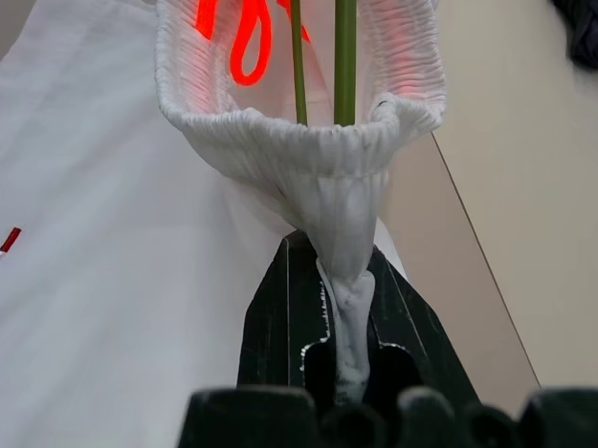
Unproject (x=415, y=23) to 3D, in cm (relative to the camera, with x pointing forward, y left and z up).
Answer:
(9.0, -2.8, 4.8)

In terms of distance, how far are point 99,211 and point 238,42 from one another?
0.120 m

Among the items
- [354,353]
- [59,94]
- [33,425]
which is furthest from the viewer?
[59,94]

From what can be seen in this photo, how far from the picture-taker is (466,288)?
0.238 m

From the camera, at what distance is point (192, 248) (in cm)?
19.2

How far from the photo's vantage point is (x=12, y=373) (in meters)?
0.154

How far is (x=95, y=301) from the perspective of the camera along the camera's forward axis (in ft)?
0.560

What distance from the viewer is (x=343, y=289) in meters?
0.064

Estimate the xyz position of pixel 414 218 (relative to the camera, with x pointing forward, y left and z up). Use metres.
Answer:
(0.244, -0.074, 0.004)

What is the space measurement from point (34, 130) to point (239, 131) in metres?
0.184

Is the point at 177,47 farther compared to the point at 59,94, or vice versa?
the point at 59,94

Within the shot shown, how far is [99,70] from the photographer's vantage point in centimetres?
21.0

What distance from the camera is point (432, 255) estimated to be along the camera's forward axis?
0.783ft

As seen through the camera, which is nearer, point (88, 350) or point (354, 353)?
point (354, 353)

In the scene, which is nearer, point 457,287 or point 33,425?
point 33,425

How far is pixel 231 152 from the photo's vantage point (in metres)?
0.066

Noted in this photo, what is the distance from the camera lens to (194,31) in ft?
0.315

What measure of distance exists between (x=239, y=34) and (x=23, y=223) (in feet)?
0.459

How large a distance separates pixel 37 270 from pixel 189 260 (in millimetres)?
67

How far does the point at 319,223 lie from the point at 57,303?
15.5 centimetres

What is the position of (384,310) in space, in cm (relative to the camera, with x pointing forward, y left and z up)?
(6.2, -1.4, -1.4)

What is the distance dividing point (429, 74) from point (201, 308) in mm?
143

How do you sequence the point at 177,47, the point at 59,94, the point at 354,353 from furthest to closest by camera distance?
the point at 59,94 > the point at 177,47 > the point at 354,353
